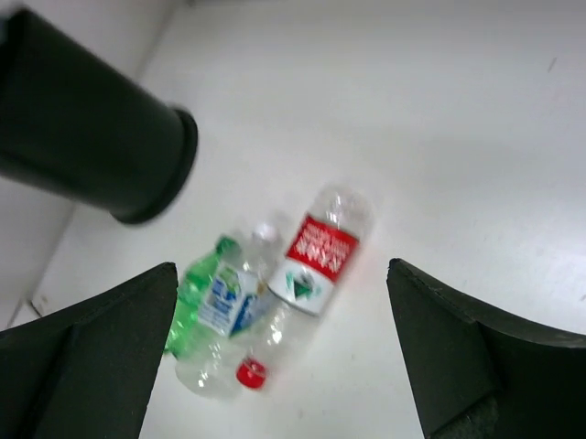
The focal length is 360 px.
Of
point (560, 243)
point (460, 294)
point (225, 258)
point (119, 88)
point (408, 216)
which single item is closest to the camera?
point (460, 294)

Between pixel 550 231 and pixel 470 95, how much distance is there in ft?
0.537

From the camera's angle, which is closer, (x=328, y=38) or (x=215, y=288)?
(x=215, y=288)

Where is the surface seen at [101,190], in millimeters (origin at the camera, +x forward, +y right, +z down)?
(518, -279, -45)

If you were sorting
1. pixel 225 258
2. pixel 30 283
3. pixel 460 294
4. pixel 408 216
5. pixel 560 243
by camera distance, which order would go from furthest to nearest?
pixel 30 283
pixel 225 258
pixel 408 216
pixel 560 243
pixel 460 294

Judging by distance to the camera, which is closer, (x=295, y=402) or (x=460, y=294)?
(x=460, y=294)

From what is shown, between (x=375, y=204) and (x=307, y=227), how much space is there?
3.45 inches

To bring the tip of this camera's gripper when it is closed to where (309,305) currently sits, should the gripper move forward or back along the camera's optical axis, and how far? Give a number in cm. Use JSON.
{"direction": "forward", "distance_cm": 20.1}

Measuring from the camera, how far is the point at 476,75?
0.382 meters

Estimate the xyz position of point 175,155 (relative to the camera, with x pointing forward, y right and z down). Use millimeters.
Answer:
(563, -186, -105)

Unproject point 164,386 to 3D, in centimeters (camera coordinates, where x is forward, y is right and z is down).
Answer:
(47.7, -17.3, 21.9)

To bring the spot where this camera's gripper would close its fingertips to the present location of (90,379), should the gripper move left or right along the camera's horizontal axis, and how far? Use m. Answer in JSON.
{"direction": "left", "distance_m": 0.045}

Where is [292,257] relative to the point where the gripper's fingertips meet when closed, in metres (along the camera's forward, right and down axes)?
(0.212, 0.003, 0.016)

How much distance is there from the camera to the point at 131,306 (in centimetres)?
10.8

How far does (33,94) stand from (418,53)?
0.445 metres

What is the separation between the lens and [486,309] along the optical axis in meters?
0.091

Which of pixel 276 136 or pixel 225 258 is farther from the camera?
pixel 276 136

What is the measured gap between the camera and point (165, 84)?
27.79 inches

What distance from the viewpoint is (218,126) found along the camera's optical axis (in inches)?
22.85

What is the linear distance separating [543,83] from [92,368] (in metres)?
0.423

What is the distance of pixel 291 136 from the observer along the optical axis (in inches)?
19.40

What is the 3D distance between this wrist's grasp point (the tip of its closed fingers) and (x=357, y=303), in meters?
0.246

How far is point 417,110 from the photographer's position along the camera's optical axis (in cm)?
40.6

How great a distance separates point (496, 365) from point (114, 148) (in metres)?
0.523

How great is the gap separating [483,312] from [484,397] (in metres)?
0.022

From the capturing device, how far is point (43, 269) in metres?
0.740

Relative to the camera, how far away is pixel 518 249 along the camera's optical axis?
1.031 ft
